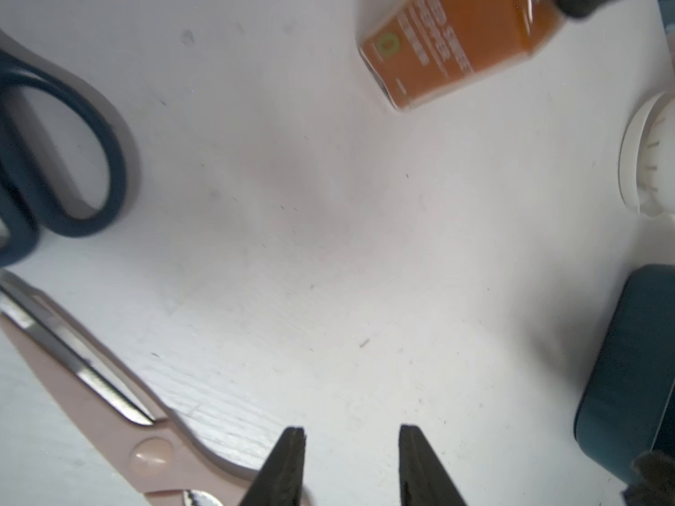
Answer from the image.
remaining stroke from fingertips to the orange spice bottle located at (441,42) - 90 millimeters
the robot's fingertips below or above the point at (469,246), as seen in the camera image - below
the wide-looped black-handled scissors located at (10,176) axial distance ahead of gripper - 42 millimeters
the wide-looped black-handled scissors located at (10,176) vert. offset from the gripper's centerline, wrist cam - up 67 millimeters
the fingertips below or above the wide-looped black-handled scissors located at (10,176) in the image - below
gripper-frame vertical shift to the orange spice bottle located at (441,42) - up 109 millimeters
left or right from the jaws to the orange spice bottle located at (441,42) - right
